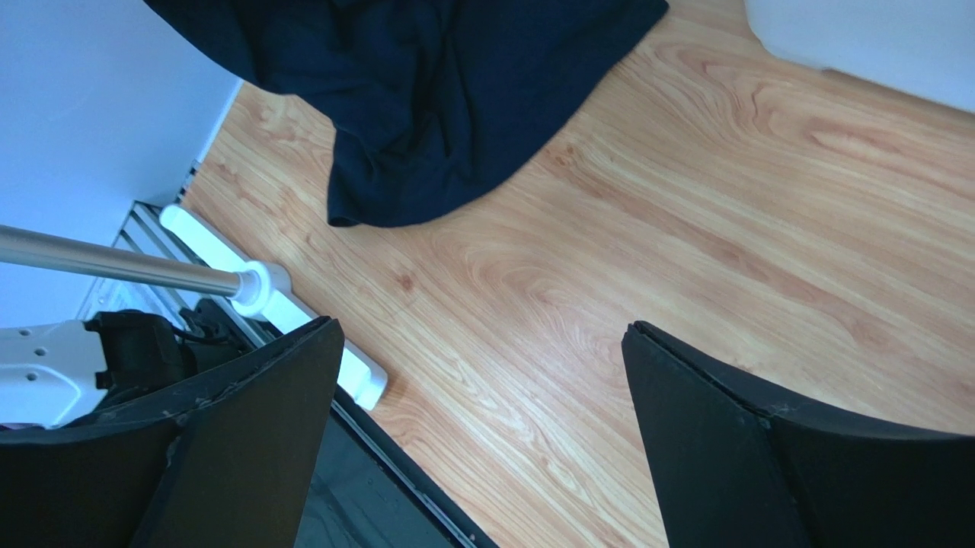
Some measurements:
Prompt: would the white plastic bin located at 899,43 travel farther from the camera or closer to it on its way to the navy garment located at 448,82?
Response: farther

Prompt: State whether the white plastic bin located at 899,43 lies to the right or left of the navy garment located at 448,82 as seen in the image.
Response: right

